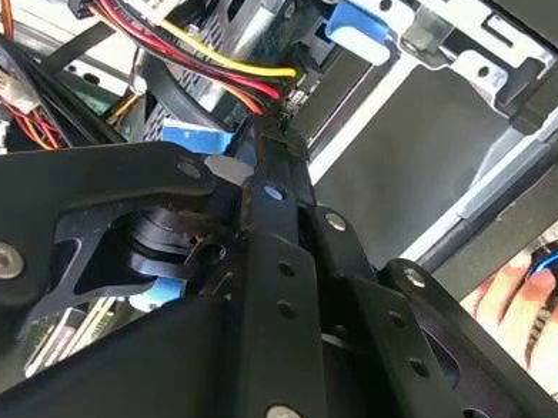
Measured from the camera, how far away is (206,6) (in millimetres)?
199

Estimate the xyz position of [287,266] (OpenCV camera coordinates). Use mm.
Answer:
(1, 9, 92)

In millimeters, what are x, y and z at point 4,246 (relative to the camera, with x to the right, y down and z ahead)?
(-36, 5, 71)

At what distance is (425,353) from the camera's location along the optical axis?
9.0 cm

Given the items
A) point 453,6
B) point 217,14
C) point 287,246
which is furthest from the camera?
point 217,14

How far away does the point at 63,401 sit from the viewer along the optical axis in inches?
2.38

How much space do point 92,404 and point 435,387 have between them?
4.8cm

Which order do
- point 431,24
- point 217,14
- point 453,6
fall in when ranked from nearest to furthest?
point 453,6 → point 431,24 → point 217,14

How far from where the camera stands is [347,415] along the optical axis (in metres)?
0.080

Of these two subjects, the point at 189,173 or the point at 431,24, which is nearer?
the point at 189,173

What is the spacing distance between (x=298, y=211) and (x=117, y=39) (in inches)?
8.17

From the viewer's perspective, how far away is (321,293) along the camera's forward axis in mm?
110

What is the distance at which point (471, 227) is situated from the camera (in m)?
0.176

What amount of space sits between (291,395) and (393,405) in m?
0.017

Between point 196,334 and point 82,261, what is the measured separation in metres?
0.029

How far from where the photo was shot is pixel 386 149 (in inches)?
9.88

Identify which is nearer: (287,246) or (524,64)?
(287,246)

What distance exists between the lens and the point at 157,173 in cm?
10.4

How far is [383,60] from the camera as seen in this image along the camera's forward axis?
14.6cm

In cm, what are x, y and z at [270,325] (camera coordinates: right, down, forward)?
(-0.1, 1.6, 7.8)

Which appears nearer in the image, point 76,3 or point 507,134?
point 76,3

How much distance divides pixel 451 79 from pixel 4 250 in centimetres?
19.0

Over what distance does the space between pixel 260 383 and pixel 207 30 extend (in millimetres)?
153
